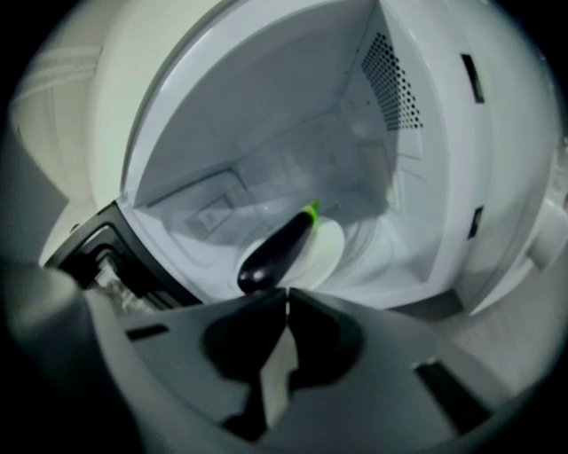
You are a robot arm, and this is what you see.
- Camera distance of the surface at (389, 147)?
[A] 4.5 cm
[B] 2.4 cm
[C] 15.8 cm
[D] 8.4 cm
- D
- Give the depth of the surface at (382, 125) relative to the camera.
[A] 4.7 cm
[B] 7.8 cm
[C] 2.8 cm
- B
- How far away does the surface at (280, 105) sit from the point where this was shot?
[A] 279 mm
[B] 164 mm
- B
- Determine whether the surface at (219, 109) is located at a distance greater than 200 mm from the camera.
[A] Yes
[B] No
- B
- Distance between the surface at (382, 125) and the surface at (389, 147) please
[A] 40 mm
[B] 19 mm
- B
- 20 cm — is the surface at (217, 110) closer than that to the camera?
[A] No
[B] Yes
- B
